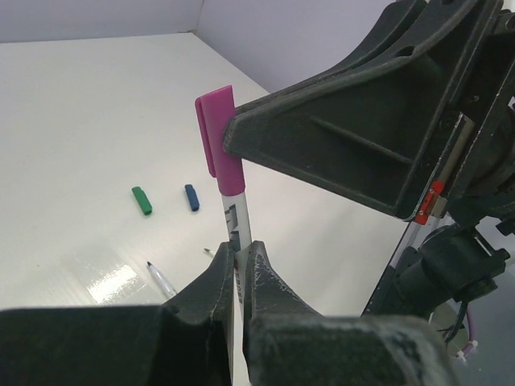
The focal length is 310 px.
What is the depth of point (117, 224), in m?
0.376
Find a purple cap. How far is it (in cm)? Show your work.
Pixel: (215, 108)
Edge pixels: (212, 91), (229, 195)
Apparent size = sqrt((229 - 212)**2 + (195 - 91)**2) = 105 px
True size ~ 4.1 cm
Depth = focal length * true size / apparent size = 310 * 4.1 / 105 = 12.1 cm
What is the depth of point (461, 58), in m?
0.126
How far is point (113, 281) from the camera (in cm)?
32.9
